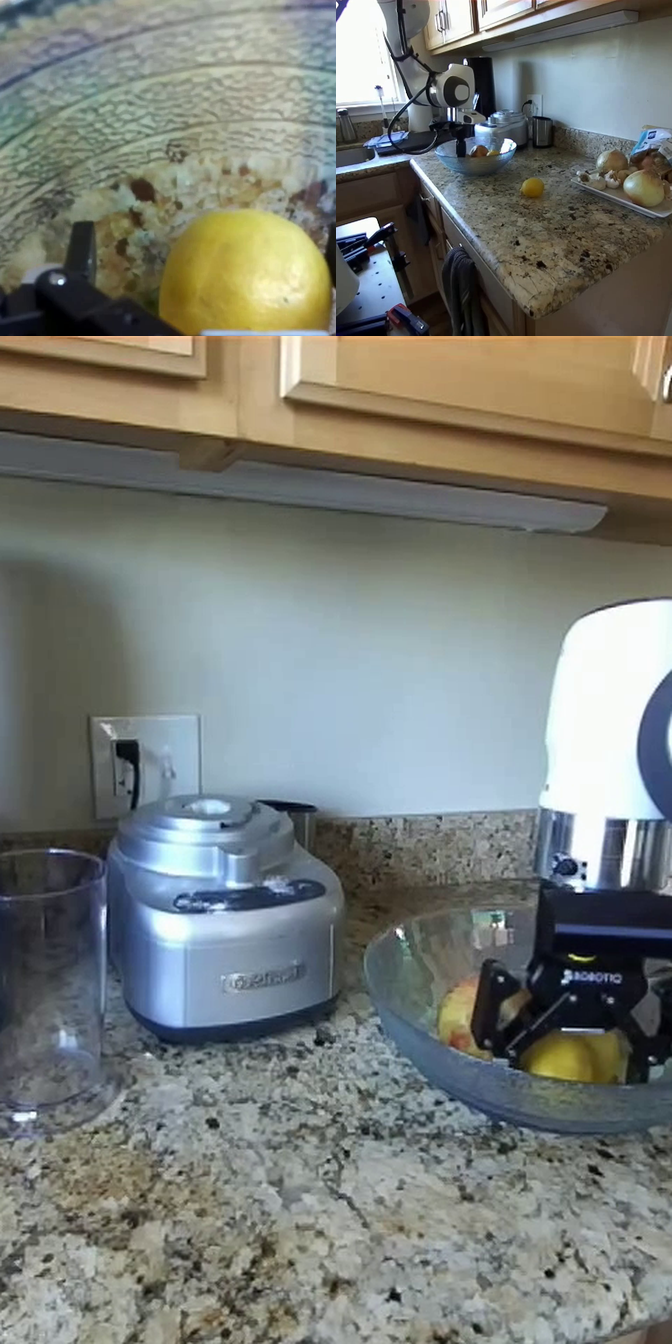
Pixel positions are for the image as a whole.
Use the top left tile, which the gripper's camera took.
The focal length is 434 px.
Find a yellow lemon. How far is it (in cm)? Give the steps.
Position in the image: (246, 272)
Opposite edges: (162, 274), (328, 269)
Apparent size = √((328 − 162)² + (274 − 269)²) = 166 px
Actual size ≈ 5.2 cm
Depth = focal length × actual size / apparent size = 434 × 5.2 / 166 = 13.6 cm
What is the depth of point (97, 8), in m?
0.082
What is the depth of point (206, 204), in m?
0.183
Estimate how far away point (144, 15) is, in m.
0.088
